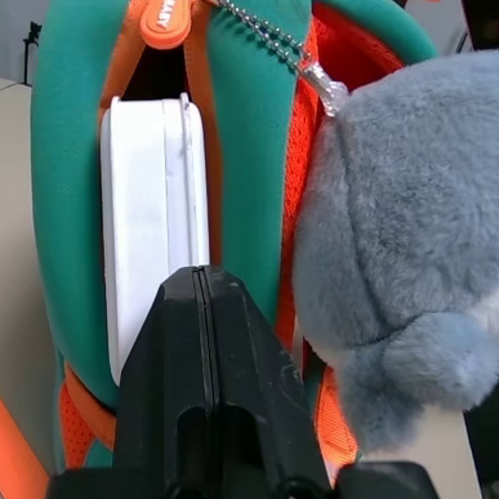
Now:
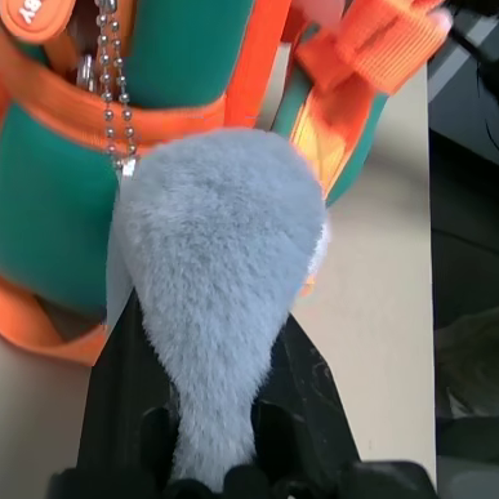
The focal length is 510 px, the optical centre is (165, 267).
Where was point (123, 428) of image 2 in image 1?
on the gripper
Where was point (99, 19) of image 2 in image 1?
hidden
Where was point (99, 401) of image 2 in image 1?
on the gripper
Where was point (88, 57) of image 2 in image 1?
hidden
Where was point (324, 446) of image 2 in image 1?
on the gripper
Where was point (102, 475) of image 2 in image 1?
on the gripper
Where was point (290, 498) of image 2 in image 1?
on the gripper
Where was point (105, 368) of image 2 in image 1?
on the gripper
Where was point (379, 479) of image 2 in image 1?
on the gripper
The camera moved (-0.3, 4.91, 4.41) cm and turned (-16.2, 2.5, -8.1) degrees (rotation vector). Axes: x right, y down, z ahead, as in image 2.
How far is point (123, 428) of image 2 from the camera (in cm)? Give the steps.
In image 1: it moves with the camera, so can't triangulate
Depth ≈ 7.7 cm
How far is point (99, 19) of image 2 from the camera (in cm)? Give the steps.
In image 1: hidden, so can't triangulate
Depth ≈ 11.7 cm
